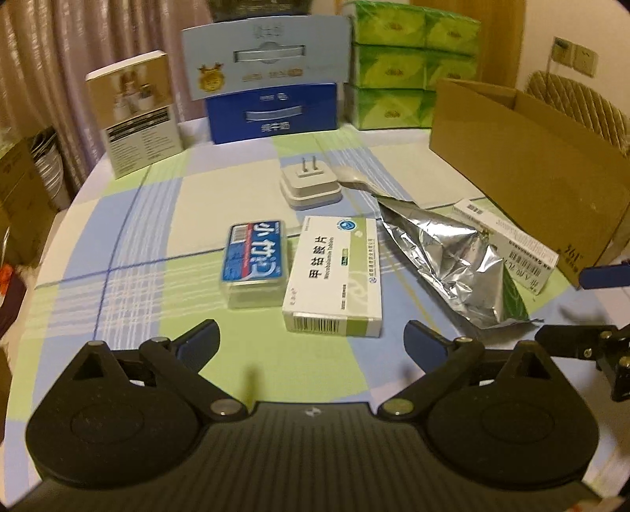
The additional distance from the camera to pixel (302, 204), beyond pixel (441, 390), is 10.1 inches.
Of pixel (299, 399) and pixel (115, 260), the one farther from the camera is pixel (115, 260).
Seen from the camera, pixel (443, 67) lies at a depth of 17.0 inches.
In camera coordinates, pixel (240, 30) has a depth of 13.5 inches.
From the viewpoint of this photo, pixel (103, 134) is 13.5 inches away.
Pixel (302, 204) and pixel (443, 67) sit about 15.9 inches from each other.
